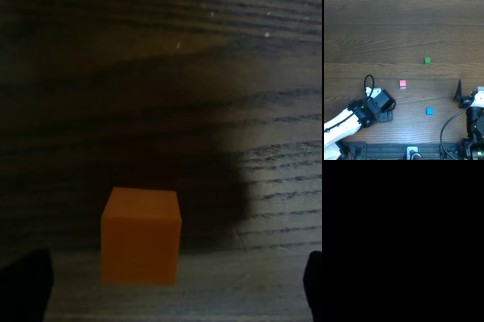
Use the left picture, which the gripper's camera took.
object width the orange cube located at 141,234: 1.0 in
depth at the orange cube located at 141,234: 3.7 in
